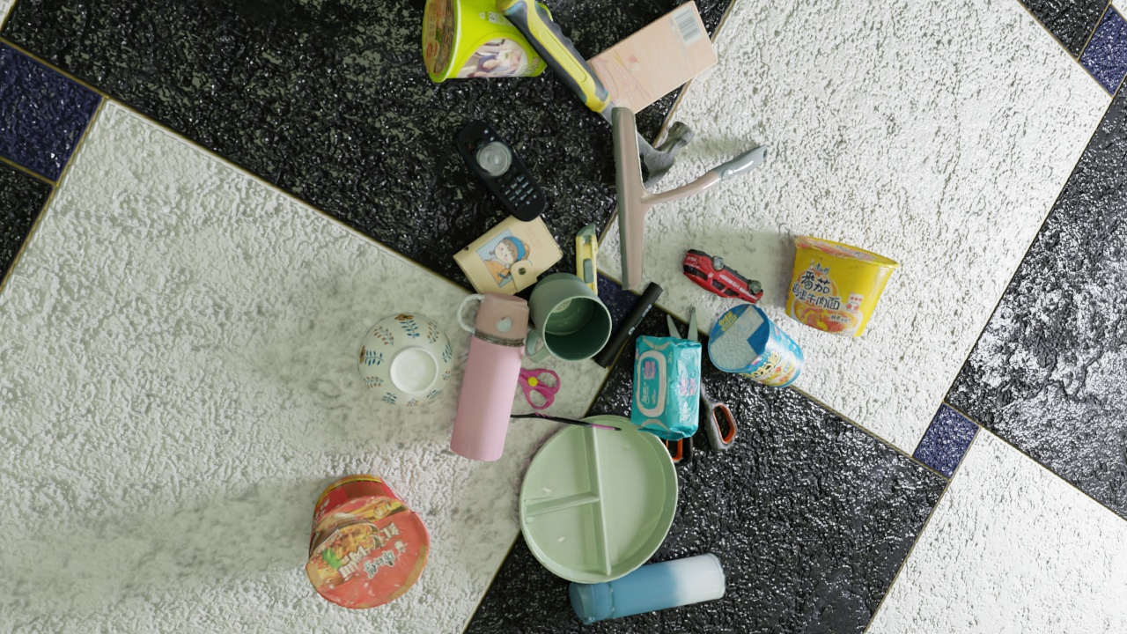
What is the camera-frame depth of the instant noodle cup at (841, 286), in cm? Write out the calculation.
Opposite edges: (794, 238), (898, 266)
Real span across the view ~ 14.7 cm
Apparent span = sqrt((898 - 794)**2 + (266 - 238)**2) = 108 px
Focal length ~ 810 px
Depth = focal length * real span / apparent span = 810 * 14.7 / 108 = 110.2 cm
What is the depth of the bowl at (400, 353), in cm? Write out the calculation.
Opposite edges: (358, 359), (453, 359)
Real span across the view ~ 11.3 cm
Apparent span = 453 - 358 = 95 px
Depth = focal length * real span / apparent span = 810 * 11.3 / 95 = 96.3 cm
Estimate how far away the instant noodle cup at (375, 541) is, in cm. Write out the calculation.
Opposite edges: (367, 474), (367, 608)
Real span across the view ~ 15.8 cm
Apparent span = 608 - 474 = 134 px
Depth = focal length * real span / apparent span = 810 * 15.8 / 134 = 95.5 cm
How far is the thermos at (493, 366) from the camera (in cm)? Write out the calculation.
Opposite edges: (494, 293), (484, 461)
Real span across the view ~ 20.3 cm
Apparent span = sqrt((494 - 484)**2 + (461 - 293)**2) = 168 px
Depth = focal length * real span / apparent span = 810 * 20.3 / 168 = 97.9 cm
